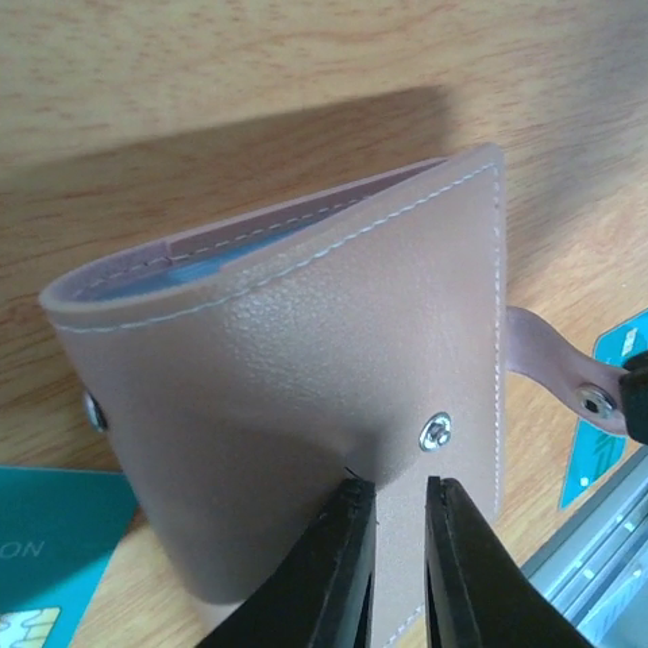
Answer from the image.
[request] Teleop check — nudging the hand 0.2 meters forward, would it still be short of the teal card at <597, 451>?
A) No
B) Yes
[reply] A
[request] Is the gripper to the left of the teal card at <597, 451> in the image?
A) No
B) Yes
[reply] B
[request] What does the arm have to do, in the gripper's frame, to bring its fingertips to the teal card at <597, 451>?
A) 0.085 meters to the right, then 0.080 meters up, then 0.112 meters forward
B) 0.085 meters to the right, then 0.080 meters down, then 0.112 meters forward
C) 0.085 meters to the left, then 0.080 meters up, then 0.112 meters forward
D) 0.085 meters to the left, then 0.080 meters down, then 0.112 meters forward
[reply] B
